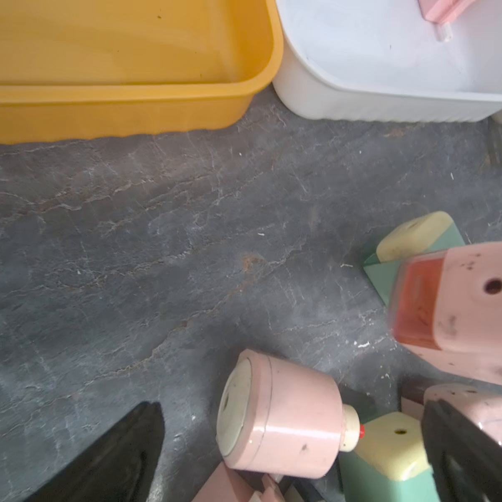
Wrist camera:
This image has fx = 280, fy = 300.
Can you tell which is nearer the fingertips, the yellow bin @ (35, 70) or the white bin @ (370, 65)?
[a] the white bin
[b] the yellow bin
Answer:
b
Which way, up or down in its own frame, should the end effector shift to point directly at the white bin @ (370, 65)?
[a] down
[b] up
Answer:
b
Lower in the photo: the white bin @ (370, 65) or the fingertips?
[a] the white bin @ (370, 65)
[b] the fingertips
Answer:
b
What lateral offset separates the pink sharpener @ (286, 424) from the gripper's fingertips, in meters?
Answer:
0.002 metres to the left
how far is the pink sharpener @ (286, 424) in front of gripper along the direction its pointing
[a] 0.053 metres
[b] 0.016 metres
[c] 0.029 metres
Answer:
c
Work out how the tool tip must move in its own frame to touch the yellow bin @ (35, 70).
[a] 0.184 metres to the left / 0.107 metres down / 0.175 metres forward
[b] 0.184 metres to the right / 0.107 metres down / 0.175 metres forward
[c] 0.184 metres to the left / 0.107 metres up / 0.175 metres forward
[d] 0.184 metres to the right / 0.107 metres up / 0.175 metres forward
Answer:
c
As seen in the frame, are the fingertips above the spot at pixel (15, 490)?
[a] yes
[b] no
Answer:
a
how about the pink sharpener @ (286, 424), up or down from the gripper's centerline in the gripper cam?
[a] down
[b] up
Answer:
a
